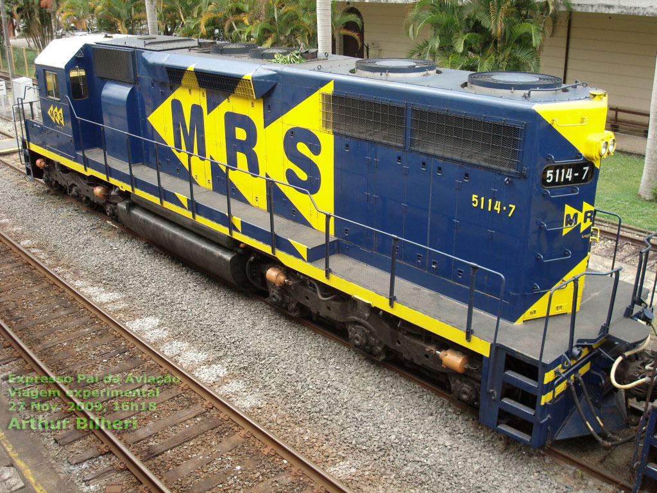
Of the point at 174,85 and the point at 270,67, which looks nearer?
the point at 270,67

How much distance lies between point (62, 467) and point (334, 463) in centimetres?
271

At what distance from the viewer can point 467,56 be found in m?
13.2

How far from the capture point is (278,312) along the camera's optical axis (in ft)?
29.1

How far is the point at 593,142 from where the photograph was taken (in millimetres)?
5715

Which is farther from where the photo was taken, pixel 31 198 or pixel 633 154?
pixel 633 154

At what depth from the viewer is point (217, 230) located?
8992 mm

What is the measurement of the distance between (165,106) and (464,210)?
6228mm

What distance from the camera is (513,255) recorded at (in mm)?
6074

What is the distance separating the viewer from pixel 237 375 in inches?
294

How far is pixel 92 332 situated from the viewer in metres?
8.45

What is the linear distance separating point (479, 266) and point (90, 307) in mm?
5949

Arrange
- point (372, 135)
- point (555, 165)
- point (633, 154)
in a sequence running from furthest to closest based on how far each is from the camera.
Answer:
1. point (633, 154)
2. point (372, 135)
3. point (555, 165)

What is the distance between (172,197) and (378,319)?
4458mm

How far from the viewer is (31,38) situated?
40.2 metres

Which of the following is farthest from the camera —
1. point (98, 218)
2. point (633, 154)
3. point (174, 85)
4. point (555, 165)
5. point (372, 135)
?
point (633, 154)

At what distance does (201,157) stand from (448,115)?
13.9 feet

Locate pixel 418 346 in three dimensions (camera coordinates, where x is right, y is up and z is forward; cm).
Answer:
(100, -110, 672)

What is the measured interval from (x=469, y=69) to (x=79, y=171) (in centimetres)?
841

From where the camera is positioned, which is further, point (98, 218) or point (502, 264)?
point (98, 218)

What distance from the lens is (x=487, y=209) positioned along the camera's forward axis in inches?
245

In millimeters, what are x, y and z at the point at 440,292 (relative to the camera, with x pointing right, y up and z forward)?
(1267, -519, 6879)

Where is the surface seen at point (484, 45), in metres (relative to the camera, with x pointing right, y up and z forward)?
(3.43, 4.42, 13.35)
